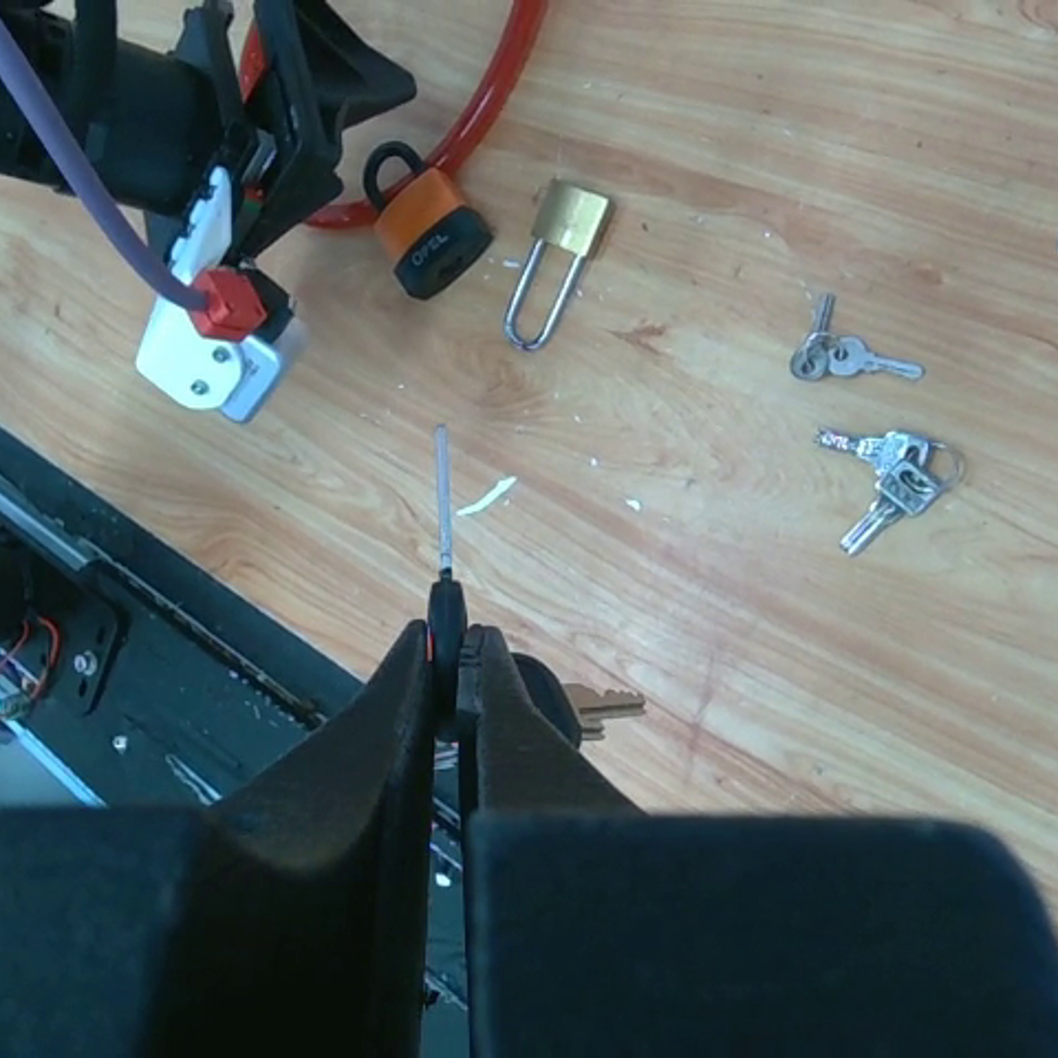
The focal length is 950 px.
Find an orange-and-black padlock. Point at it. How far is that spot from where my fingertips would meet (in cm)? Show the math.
Where the fingertips would meet: pixel (458, 649), depth ≈ 14.9 cm
Orange-and-black padlock: pixel (437, 232), depth ≈ 42.4 cm
Forward = object depth − fingertip depth = 42.4 − 14.9 = 27.5 cm
Right of the fingertips ≈ -2.1 cm
Down from the fingertips ≈ -15.0 cm
Total distance = √(forward² + right² + down²) = √(27.5² + (-2.1)² + (-15.0)²) = 31.4 cm
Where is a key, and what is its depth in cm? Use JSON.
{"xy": [851, 358], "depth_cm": 35.7}
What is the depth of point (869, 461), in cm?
35.1
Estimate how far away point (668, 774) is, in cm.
38.9
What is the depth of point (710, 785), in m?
0.38
